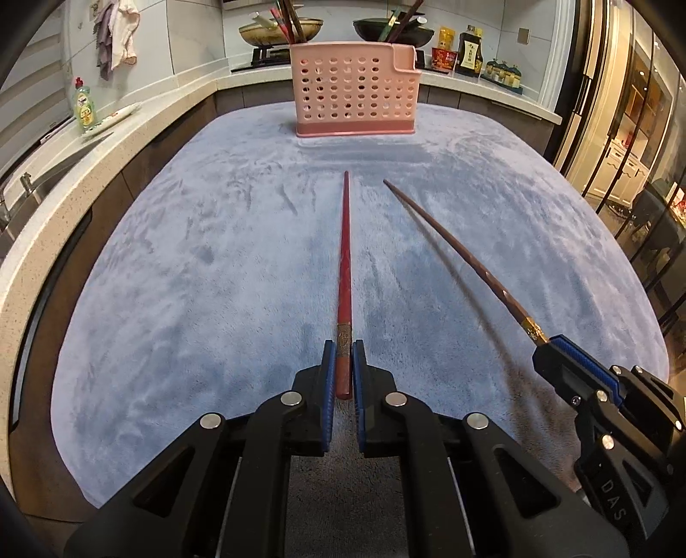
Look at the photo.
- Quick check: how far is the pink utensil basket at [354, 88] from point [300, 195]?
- 19.2 cm
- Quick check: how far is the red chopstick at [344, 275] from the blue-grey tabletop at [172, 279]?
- 14.1 cm
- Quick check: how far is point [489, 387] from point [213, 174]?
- 35.5 cm
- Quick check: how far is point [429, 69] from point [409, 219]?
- 87.3 cm
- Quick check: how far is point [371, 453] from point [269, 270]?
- 15.1 cm
